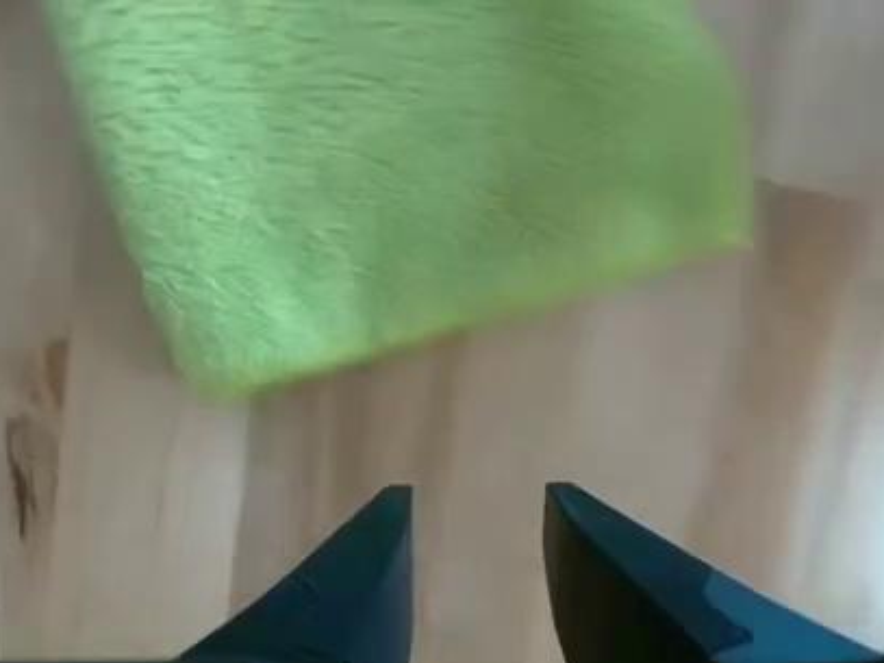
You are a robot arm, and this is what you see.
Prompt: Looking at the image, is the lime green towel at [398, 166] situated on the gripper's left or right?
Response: I'd say left.

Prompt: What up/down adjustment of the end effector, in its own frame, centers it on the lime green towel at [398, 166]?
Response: It's 4.7 cm up in the gripper's frame.

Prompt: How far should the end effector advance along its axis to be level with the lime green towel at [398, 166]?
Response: About 9.1 cm.

